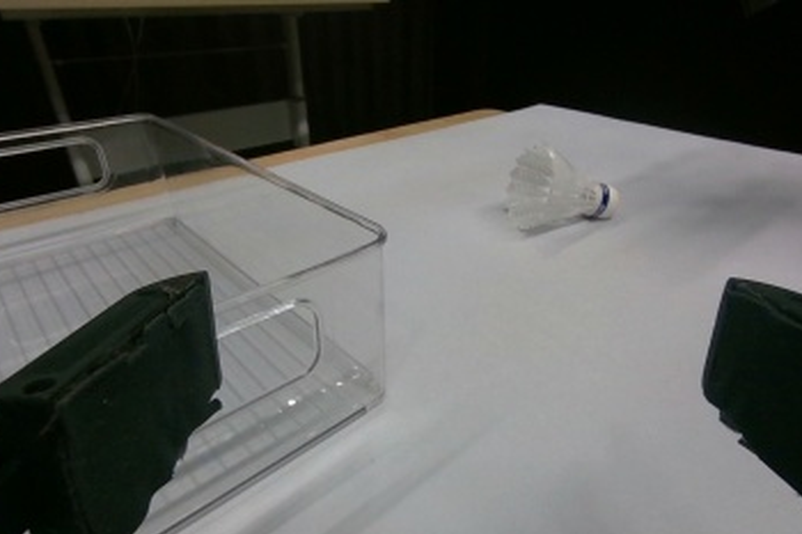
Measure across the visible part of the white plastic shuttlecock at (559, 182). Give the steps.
Actual span ≈ 4.9 cm
Opposite edges: (554, 152), (565, 219)
Span in pixels = √((565 − 554)² + (219 − 152)²) = 68 px
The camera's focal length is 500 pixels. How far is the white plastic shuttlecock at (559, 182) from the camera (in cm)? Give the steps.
Distance = focal length × actual span ÷ span in pixels = 500 × 4.9 ÷ 68 = 36.0 cm
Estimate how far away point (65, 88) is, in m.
1.560
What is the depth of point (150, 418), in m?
0.070
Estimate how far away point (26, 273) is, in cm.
30.1
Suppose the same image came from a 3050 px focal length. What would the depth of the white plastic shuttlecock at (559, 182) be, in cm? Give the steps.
Distance = focal length × actual span ÷ span in pixels = 3050 × 4.9 ÷ 68 = 219.8 cm
